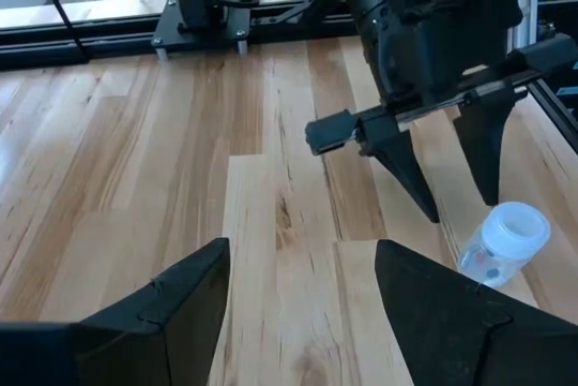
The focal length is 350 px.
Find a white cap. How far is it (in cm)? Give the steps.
Position in the image: (515, 229)
Edge pixels: (493, 252), (536, 209)
Apparent span = sqrt((536 - 493)^2 + (252 - 209)^2) = 61 px
Actual span: about 3.7 cm
Distance = focal length * actual span / apparent span = 350 * 3.7 / 61 = 21.2 cm
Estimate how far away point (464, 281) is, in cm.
7.6
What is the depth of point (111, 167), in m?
0.35
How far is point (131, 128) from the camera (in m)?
0.39
